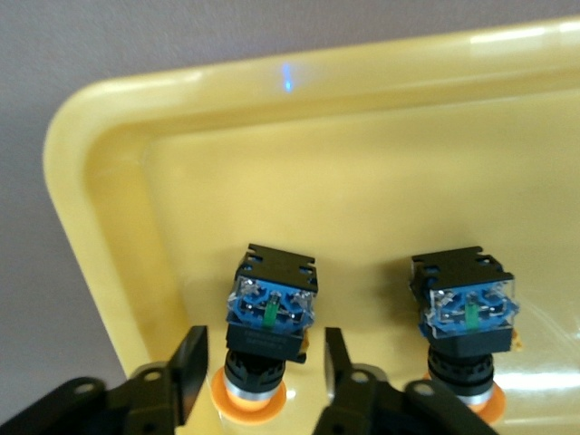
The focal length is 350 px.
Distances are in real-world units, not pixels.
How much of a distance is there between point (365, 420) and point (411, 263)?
0.093 metres

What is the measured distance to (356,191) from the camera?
0.155m

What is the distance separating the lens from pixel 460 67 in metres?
0.109

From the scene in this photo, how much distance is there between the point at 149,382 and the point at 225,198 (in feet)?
0.258

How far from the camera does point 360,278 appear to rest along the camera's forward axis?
0.566 ft

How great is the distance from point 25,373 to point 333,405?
0.206 meters

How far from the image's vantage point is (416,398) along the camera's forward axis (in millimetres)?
103

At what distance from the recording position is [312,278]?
15.4 cm

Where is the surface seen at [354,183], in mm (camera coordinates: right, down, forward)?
(27, -15, 153)

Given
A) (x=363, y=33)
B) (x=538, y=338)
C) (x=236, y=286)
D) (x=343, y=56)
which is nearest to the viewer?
(x=343, y=56)

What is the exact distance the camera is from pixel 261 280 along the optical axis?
0.144 meters

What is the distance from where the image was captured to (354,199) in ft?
0.512

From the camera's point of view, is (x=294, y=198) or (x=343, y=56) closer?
(x=343, y=56)

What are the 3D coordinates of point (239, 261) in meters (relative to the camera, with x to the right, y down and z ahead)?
(-0.024, 0.019, 0.159)

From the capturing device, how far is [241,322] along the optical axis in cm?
15.0

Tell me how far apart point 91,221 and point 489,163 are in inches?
6.38

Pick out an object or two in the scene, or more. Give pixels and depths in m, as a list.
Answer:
- yellow tray (271, 163): 0.150 m

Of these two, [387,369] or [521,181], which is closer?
[521,181]
